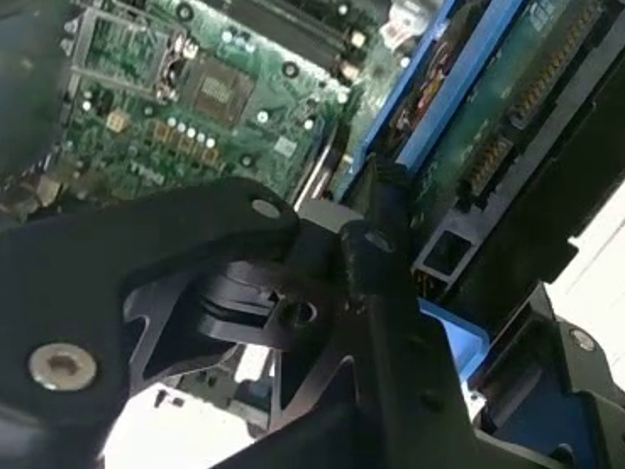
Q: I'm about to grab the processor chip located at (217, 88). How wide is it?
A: Around 40 millimeters across.
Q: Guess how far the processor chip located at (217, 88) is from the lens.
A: Somewhere near 455 millimeters.
